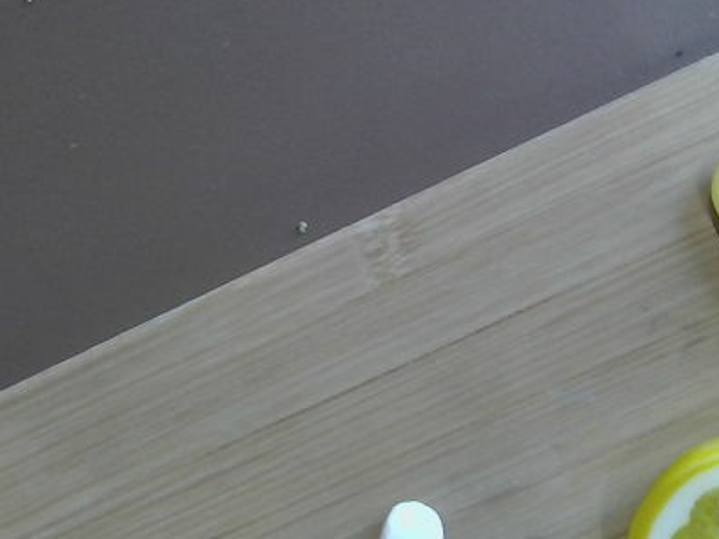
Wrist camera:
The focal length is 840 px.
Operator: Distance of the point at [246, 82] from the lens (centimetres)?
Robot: Roughly 25.0 centimeters from the viewpoint.
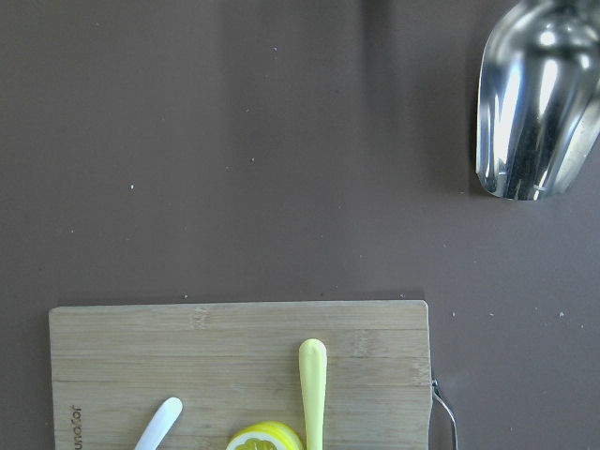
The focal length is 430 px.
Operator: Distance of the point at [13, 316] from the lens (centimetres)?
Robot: Roughly 40.9 centimeters from the viewpoint.
